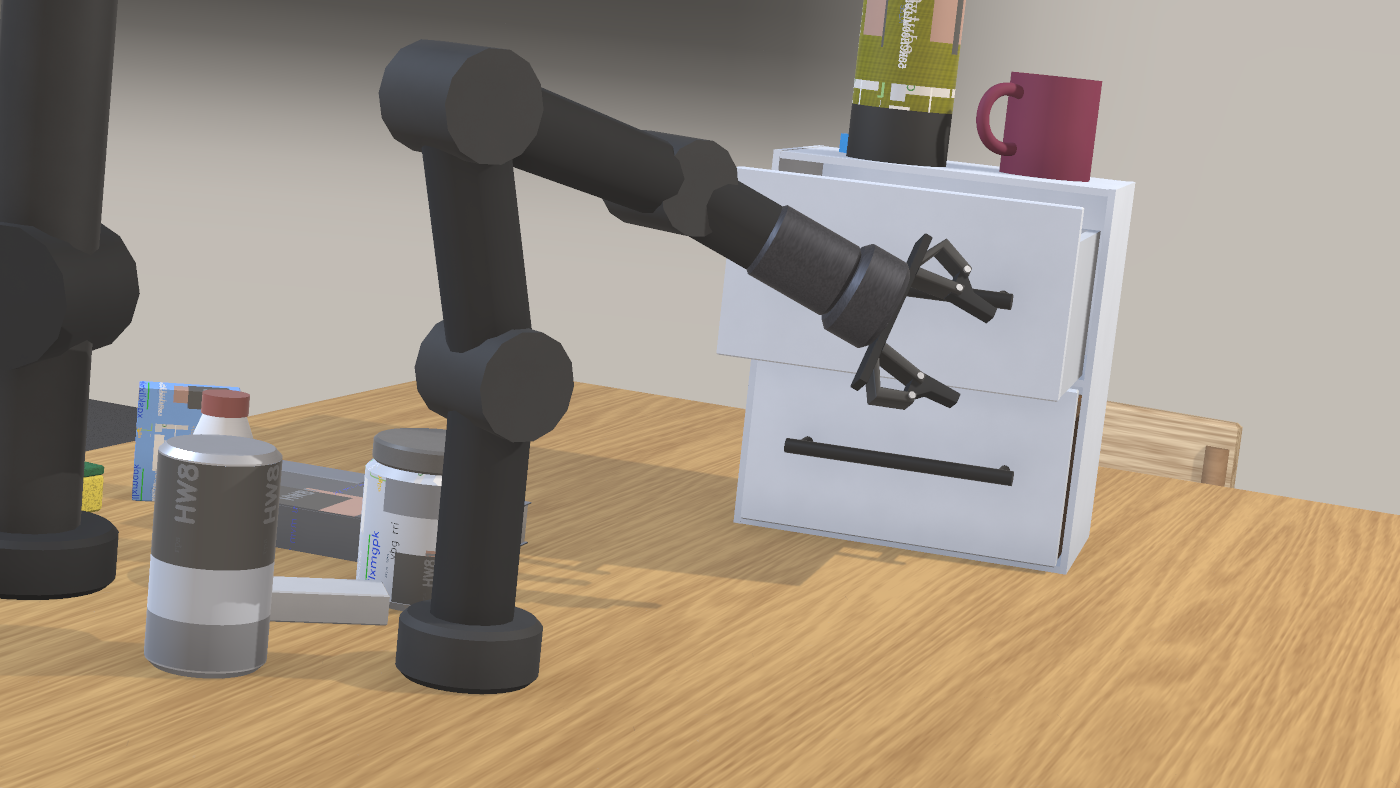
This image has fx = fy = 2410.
> The can at (212,555) — real length?
Approx. 0.13 m.
> Could you tell me whether the can at (212,555) would fit into a gap 0.04 m wide? Return a boolean.
False
> i need the depth for the can at (212,555)
Approx. 1.27 m.
